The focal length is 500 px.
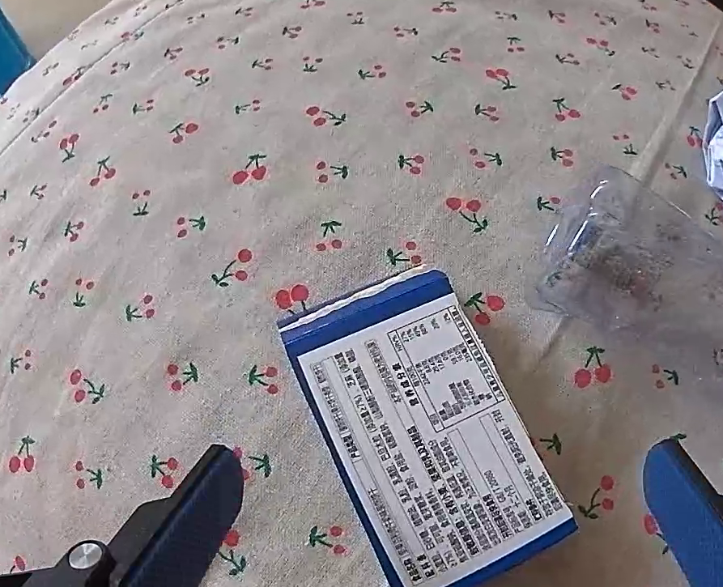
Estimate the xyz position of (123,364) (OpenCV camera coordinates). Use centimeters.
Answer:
(-9.1, 2.6, 17.2)

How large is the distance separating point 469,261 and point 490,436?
71 millimetres

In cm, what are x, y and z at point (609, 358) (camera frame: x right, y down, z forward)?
(9.1, 2.4, 16.7)

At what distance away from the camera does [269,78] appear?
0.757ft

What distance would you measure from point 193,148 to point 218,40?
8.3cm

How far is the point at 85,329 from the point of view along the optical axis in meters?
0.179

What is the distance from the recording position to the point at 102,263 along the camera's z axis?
0.191 metres

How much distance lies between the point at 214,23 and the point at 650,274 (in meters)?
0.266

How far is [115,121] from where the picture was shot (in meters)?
0.226

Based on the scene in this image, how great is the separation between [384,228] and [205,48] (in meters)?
0.158

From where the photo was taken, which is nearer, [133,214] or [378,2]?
[133,214]

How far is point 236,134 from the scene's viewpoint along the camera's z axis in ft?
0.707

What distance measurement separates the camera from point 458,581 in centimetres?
12.1

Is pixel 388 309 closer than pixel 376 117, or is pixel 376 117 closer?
pixel 388 309

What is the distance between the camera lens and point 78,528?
14.6cm

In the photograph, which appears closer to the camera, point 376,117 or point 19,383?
point 19,383

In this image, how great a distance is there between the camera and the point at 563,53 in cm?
23.5
